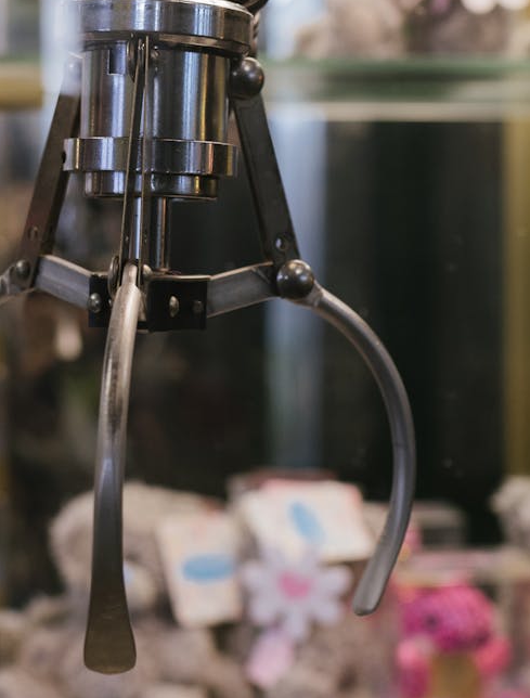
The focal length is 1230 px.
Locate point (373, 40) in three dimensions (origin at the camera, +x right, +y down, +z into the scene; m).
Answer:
(0.07, -0.20, 0.81)

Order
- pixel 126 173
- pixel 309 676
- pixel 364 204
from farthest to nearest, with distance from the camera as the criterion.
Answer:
pixel 364 204 → pixel 309 676 → pixel 126 173

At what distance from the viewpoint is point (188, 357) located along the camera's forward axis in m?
0.91

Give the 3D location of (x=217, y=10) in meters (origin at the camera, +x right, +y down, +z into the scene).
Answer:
(-0.01, -0.09, 0.32)

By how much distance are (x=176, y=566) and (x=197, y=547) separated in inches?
0.8

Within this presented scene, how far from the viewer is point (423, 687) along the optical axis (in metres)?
0.80

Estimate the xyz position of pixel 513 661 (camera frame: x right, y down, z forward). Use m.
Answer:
(0.16, 0.21, 0.83)

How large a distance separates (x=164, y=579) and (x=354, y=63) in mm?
363

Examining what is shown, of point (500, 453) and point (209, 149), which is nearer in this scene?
point (209, 149)

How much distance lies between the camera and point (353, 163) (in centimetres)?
94

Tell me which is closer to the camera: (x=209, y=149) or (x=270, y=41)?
(x=209, y=149)

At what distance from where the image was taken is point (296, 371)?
935mm

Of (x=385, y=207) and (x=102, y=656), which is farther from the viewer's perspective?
(x=385, y=207)

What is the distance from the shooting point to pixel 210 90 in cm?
33

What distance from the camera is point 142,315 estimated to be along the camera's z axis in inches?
13.0

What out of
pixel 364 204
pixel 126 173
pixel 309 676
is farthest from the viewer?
pixel 364 204

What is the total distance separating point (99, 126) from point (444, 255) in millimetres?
601

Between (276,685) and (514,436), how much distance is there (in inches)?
10.5

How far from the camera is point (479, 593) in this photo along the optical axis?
32.3 inches

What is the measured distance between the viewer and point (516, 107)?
3.02 ft

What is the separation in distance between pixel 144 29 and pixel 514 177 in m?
0.65

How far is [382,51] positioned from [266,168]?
48cm

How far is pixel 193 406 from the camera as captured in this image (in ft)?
2.97
